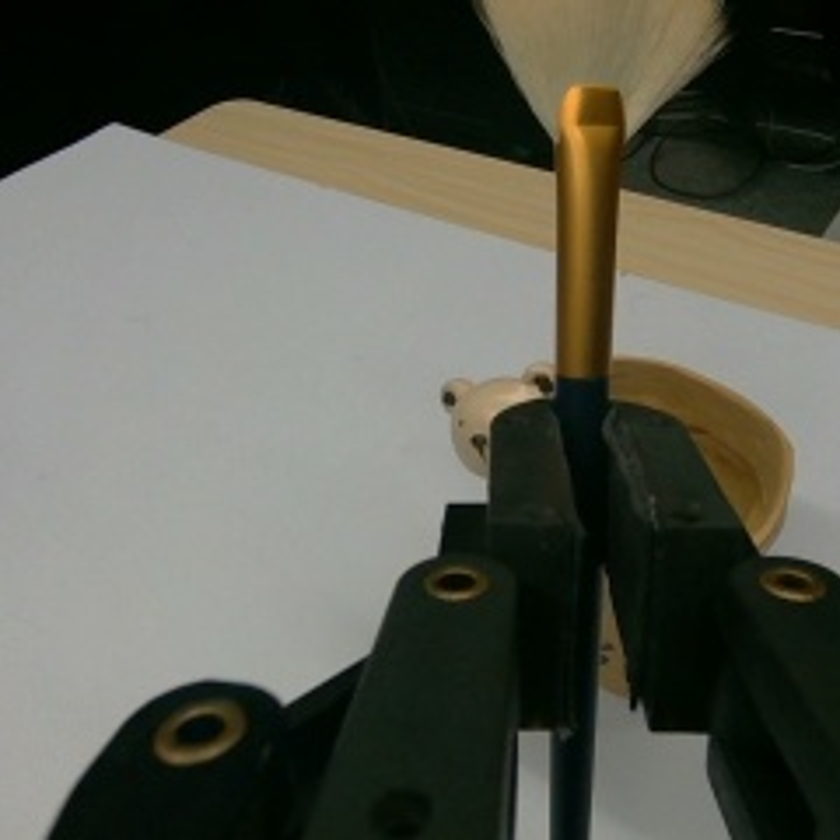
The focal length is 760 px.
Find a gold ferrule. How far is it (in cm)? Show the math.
Location: (593, 117)
Edges: (591, 89), (591, 376)
Span in the image = 376 - 89 = 287 px
Real span: about 3.1 cm
Distance from the camera = focal length * real span / span in the image = 760 * 3.1 / 287 = 8.2 cm
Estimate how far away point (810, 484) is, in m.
0.276
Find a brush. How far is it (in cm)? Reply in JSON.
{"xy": [603, 57], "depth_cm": 8.3}
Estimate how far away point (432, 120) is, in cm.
168.3
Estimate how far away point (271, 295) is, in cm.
38.3
